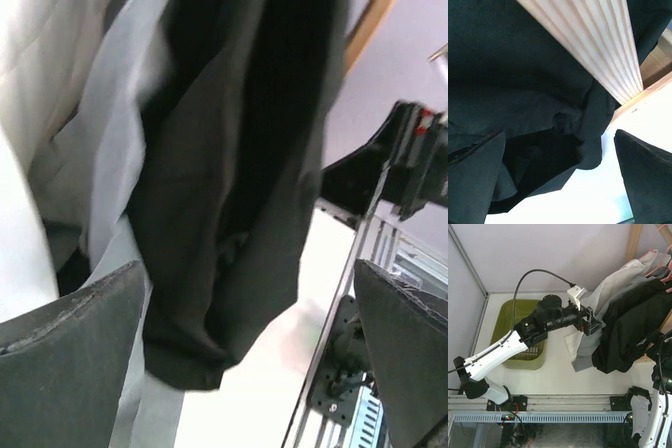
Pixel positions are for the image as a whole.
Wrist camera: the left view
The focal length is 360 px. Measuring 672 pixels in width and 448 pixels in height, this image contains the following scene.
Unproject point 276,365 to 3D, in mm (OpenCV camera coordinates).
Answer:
(78, 208, 529)

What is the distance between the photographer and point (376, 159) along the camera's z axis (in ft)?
0.943

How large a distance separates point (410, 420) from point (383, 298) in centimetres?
3.4

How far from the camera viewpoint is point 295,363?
0.537 metres

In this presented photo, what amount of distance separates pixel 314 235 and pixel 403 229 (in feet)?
0.684

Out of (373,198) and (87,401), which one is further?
(373,198)

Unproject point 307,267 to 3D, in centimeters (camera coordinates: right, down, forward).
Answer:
(14.8, 7.7, 63.3)

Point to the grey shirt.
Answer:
[107,159]

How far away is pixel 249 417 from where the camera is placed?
0.483m

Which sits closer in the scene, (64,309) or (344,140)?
(64,309)

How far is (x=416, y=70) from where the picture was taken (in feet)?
1.702

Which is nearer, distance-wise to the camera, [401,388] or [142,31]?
[401,388]

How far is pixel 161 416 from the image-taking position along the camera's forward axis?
441 millimetres

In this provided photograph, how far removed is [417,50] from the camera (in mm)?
501

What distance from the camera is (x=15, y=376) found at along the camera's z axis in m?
0.071

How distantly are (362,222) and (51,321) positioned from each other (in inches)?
27.90

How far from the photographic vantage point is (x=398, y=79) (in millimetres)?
540
